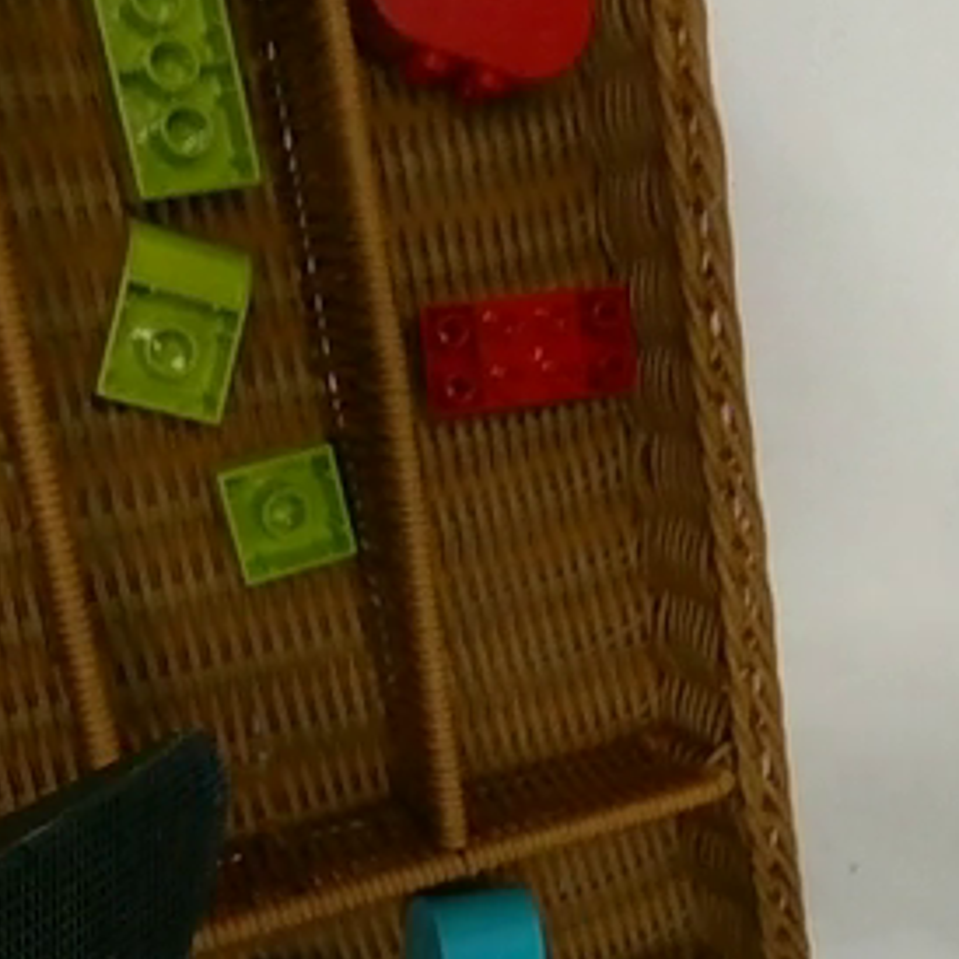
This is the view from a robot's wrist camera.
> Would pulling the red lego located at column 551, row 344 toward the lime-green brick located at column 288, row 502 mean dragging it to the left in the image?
Yes.
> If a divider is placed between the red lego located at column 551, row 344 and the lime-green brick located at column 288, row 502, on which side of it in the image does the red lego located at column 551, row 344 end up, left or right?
Right.
